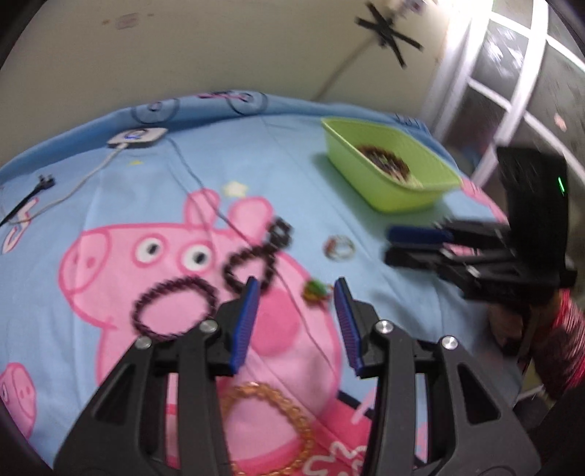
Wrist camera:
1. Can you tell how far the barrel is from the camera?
Not in frame.
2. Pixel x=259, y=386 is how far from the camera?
Around 4.4 inches.
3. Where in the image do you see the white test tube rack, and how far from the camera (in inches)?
No white test tube rack visible.
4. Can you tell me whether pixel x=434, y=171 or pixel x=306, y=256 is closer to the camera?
Pixel x=306, y=256.
